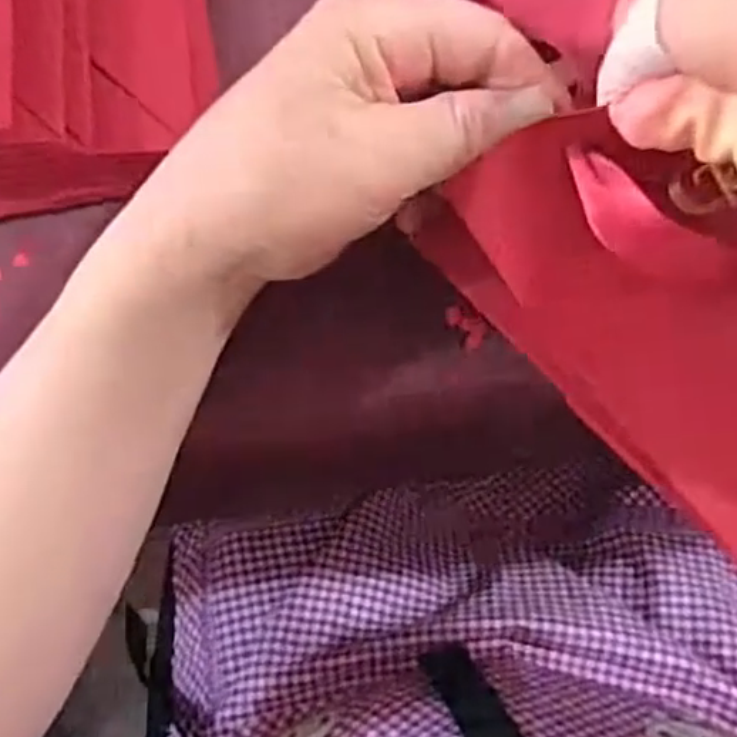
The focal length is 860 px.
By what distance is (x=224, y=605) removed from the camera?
48.9cm

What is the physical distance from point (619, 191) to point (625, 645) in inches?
12.31

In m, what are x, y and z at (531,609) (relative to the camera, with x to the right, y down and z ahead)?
(0.090, 0.133, 0.478)

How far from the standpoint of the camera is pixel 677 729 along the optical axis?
0.40 metres

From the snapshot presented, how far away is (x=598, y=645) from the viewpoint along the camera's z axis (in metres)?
0.47

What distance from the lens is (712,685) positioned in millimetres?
446

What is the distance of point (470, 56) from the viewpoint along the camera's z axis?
0.24 meters

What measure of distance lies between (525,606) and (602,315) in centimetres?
28.0

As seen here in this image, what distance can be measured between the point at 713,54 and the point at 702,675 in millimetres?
358

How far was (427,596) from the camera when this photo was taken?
50.0cm

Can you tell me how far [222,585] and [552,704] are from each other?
0.19m

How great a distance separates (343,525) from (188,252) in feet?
1.01

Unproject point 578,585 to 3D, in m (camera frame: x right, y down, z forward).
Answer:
(0.118, 0.123, 0.491)

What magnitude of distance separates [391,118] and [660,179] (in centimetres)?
8.6

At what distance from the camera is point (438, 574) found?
513mm

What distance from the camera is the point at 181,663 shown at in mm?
493

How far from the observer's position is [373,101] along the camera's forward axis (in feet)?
0.77

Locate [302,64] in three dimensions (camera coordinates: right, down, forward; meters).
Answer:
(-0.017, -0.079, 0.226)
